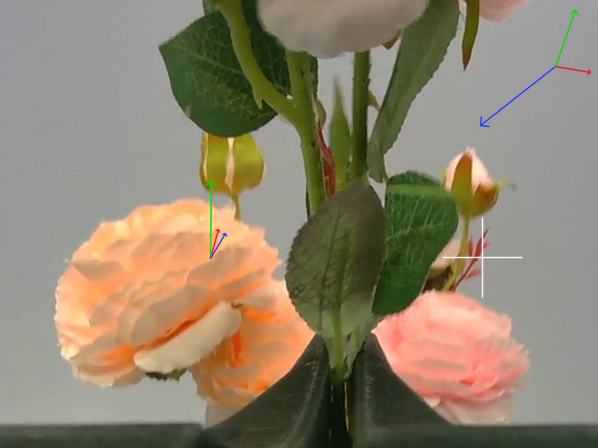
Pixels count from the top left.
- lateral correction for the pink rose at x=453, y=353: 1.6 inches to the right
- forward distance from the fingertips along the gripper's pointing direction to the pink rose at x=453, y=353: 0.8 inches
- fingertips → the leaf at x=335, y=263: 2.4 inches
